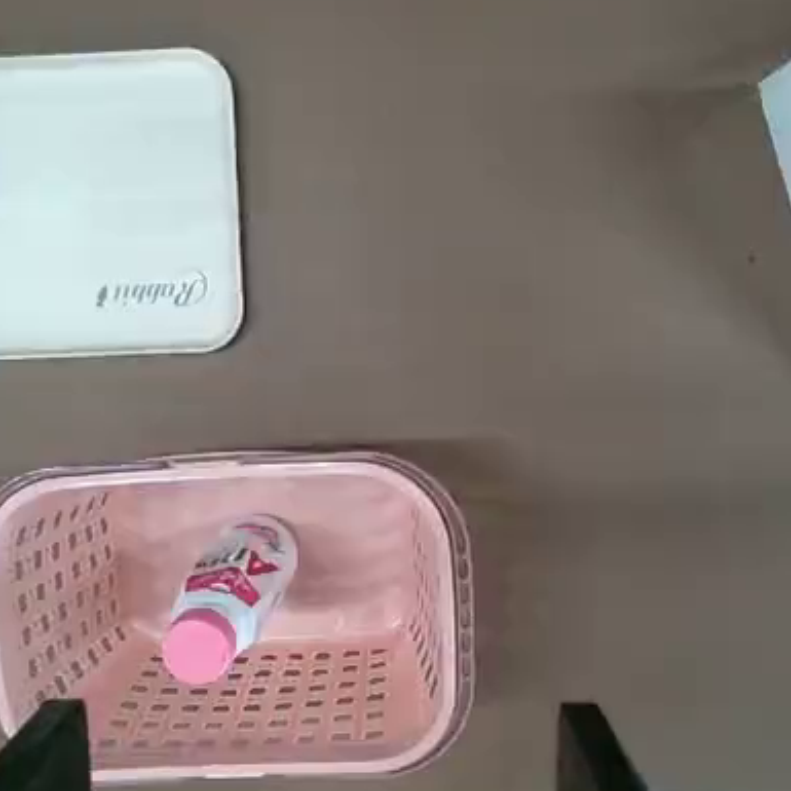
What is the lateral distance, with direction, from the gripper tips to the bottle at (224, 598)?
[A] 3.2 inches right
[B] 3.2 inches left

[B]

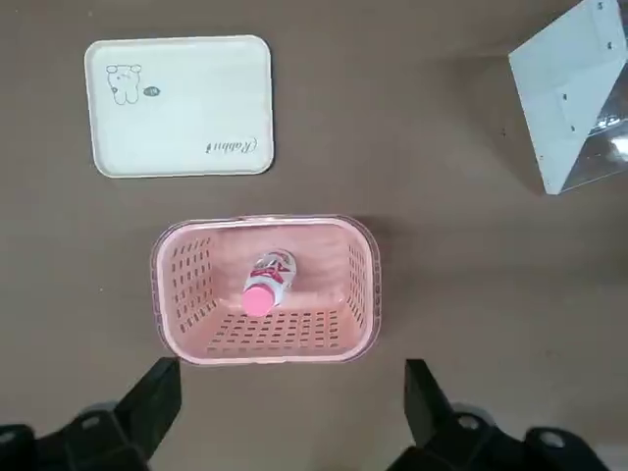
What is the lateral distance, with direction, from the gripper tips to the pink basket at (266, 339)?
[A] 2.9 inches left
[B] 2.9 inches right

[A]

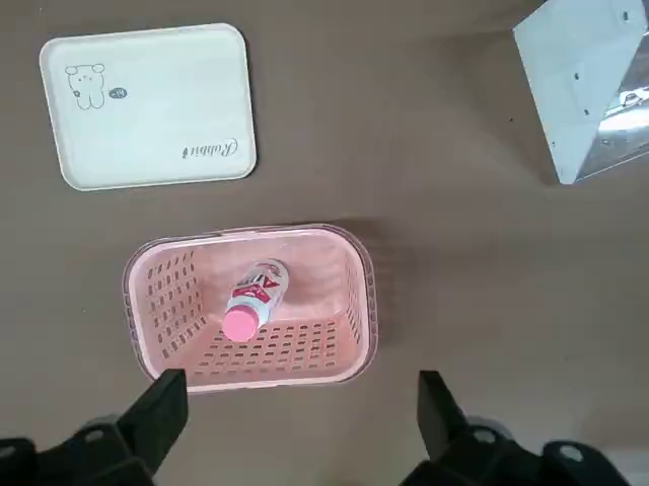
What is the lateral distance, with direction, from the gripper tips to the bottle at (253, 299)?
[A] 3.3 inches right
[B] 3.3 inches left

[B]

